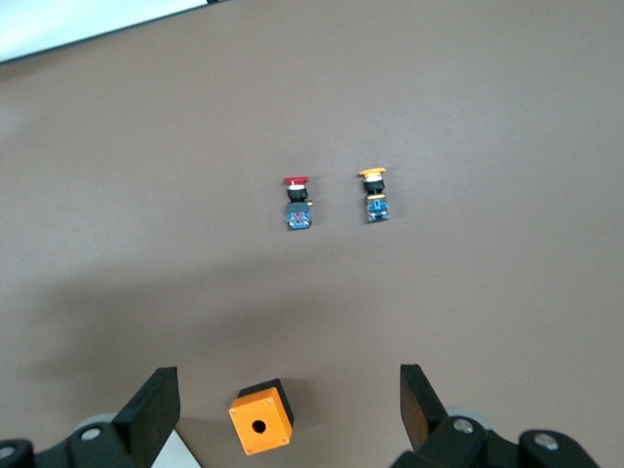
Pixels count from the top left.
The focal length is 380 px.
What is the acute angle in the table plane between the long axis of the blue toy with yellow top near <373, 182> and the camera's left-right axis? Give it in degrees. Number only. 84
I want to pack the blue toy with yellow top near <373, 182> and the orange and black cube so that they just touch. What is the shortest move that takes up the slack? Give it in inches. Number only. 11.6
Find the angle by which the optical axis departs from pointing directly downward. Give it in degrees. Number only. 8
